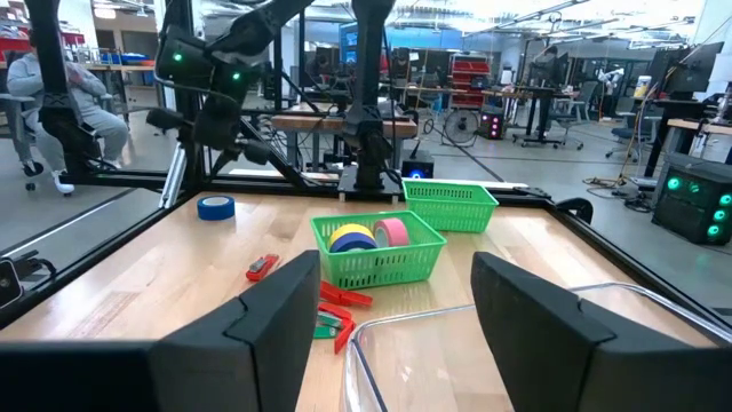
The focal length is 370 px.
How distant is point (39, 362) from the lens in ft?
0.109

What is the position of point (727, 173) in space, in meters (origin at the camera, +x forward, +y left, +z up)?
(2.602, -2.572, 0.233)

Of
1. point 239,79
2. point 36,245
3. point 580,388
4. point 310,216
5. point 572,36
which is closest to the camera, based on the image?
point 580,388

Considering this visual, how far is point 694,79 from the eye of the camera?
10.388 feet

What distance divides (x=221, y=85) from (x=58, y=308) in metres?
0.353

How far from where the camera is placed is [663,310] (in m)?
0.431

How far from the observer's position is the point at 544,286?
8.0cm

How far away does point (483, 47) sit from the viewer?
446.6 cm

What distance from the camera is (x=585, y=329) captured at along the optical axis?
63mm

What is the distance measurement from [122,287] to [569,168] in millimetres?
4256

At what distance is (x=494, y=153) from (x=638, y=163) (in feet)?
5.200

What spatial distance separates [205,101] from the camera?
21.79 inches

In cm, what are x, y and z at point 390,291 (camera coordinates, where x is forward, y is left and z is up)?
(44.4, -3.1, -10.2)

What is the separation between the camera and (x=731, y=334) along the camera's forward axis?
384 mm

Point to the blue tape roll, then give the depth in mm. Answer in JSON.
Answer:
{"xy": [215, 206], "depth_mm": 621}

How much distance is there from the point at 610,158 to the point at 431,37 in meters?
2.588

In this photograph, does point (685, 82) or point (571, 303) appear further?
point (685, 82)

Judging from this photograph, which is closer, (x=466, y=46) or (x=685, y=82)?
(x=685, y=82)
